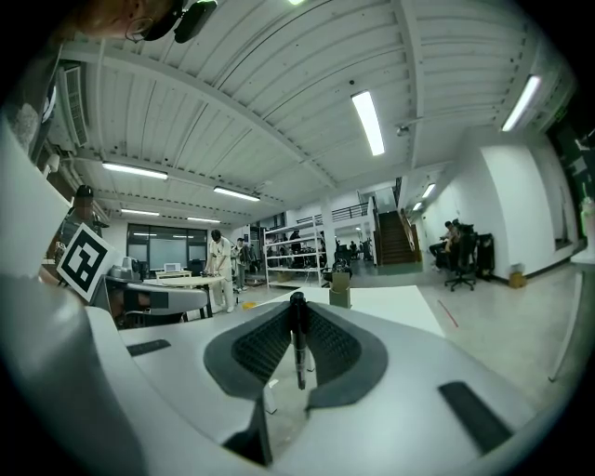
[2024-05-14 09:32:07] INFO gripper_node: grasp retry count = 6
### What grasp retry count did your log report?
6 retries

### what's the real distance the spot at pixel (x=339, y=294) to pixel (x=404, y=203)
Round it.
roughly 5.2 metres

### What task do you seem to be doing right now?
You seem to be picking up or placing a black pen at a white table.

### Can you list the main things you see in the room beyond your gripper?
There are a white table, a shelving rack, a staircase, several people, office chairs, ceiling lights and a black-and-white square marker.

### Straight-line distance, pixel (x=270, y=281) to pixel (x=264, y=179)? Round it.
Straight line: 3.1 metres.

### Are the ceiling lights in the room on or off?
The ceiling lights are on.

